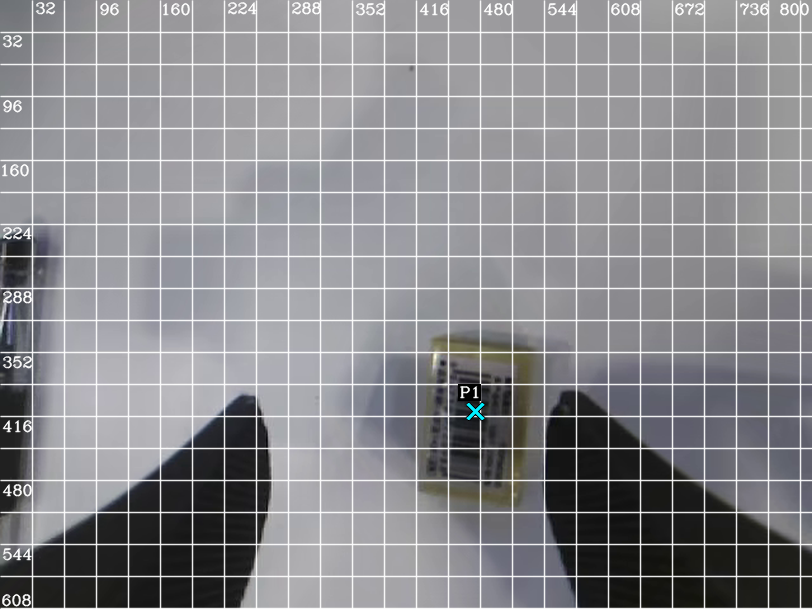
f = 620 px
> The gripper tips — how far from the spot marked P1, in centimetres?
1.4 centimetres
